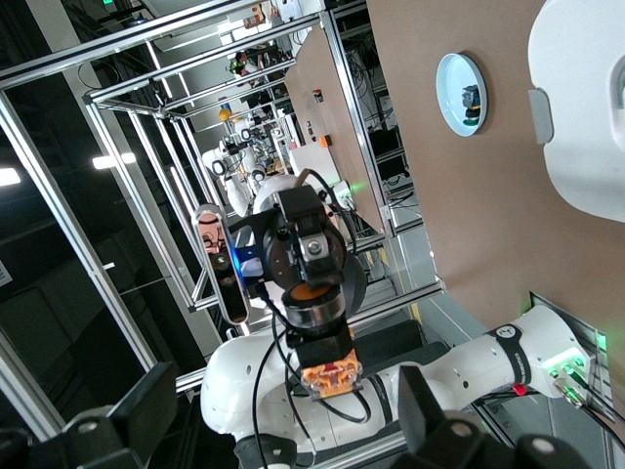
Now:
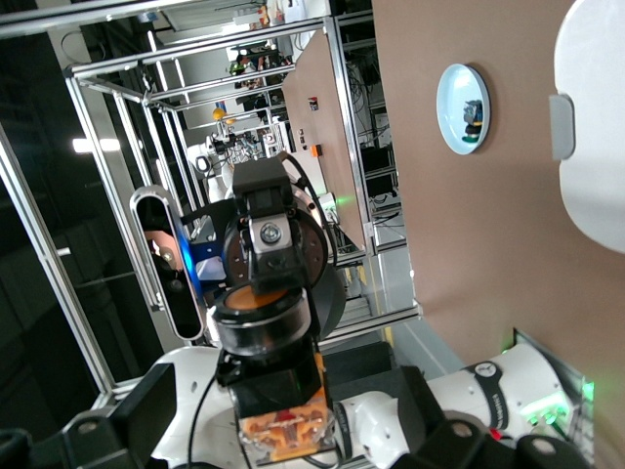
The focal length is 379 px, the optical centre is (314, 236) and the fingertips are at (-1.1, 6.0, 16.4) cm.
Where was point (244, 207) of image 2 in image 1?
[293, 229]
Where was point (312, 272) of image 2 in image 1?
[339, 268]
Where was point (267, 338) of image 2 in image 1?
[319, 316]
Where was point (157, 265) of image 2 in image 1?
[214, 267]
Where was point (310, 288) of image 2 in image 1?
[343, 283]
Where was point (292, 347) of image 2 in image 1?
[334, 322]
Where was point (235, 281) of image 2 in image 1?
[276, 277]
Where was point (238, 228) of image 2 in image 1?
[279, 237]
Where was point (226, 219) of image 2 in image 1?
[263, 228]
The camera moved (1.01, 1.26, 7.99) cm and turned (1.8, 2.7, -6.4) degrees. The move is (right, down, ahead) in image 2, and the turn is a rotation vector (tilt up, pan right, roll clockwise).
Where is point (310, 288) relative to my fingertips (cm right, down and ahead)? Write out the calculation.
In image 1: (343, 283)
Lens distortion: small
Corrected for the turn = (343, 283) rotated by (-1.8, -2.7, 6.4) degrees = (319, 297)
Parallax in x = 319 - 310 = 9 px, too small to triangulate
Depth by eye ~ 15.4 cm
Right of the camera = (x - centre x) * depth / focal length = (310 - 314) * 15.4 / 379 = -0.2 cm
Down from the camera = (y - centre y) * depth / focal length = (288 - 236) * 15.4 / 379 = 2.1 cm
From the fingertips = (right, down, depth) - fingertips = (-0.2, 2.1, 15.4) - (-1.1, 6.0, 16.4) = (0.9, -3.9, -1.0) cm
Would closing now pinch that exact spot? no
